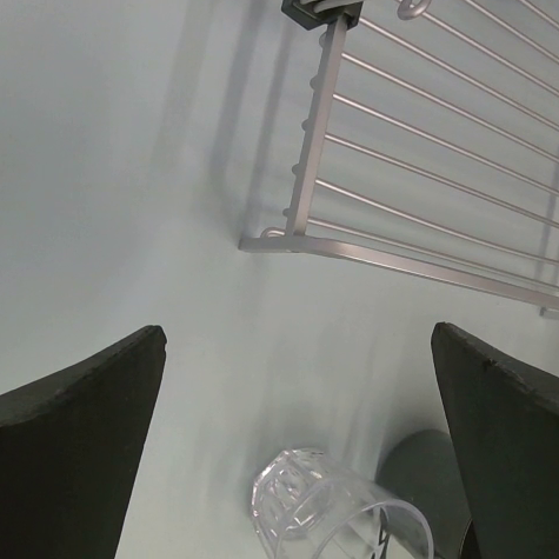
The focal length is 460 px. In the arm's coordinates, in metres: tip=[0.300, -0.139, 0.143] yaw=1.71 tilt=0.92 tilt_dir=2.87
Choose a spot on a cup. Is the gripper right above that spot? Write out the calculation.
Cup: at (315, 511)
Where the gripper would land: (193, 299)
Error right in the image ≈ 0.055 m
Error up in the image ≈ -0.120 m
Image right, in the arm's axes = (cos(yaw), sin(yaw)) = (cos(1.71), sin(1.71)) = (-0.139, 0.990)
Image up, in the arm's axes = (-sin(yaw), cos(yaw)) = (-0.990, -0.139)
Move = error right * image right + error up * image up = 0.055 * (-0.139, 0.990) + (-0.120) * (-0.990, -0.139) = (0.111, 0.071) m
Target = tip + move = (0.300, -0.139) + (0.111, 0.071) = (0.411, -0.068) m
Distance to move = sqrt(0.111^2 + 0.071^2) = 0.132 m
Lined up (within 0.02 m)? 0.132 >= 0.02, so no
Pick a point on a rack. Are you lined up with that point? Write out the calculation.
Rack: at (519, 105)
Where the gripper would land: (193, 299)
Error right in the image ≈ 0.272 m
Error up in the image ≈ 0.146 m
Image right, in the arm's axes = (cos(yaw), sin(yaw)) = (cos(1.71), sin(1.71)) = (-0.139, 0.990)
Image up, in the arm's axes = (-sin(yaw), cos(yaw)) = (-0.990, -0.139)
Move = error right * image right + error up * image up = 0.272 * (-0.139, 0.990) + 0.146 * (-0.990, -0.139) = (-0.182, 0.249) m
Target = tip + move = (0.300, -0.139) + (-0.182, 0.249) = (0.118, 0.110) m
Distance to move = sqrt((-0.182)^2 + 0.249^2) = 0.308 m
Lined up (within 0.02 m)? 0.308 >= 0.02, so no
